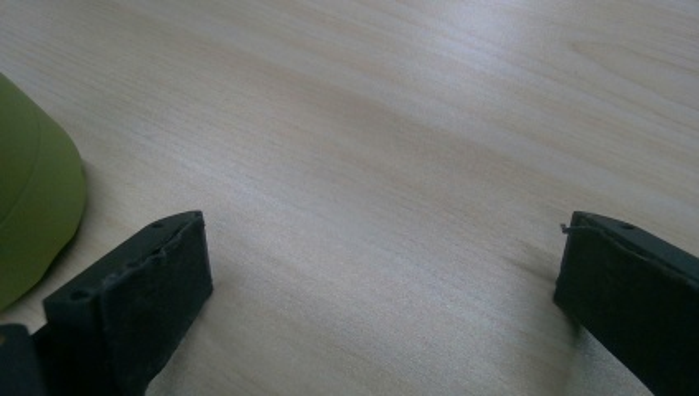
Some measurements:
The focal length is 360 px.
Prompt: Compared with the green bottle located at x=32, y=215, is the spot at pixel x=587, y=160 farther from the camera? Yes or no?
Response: Yes

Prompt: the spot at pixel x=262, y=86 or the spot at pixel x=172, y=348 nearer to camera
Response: spot at pixel x=172, y=348

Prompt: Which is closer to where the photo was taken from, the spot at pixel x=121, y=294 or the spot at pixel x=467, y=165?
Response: spot at pixel x=121, y=294

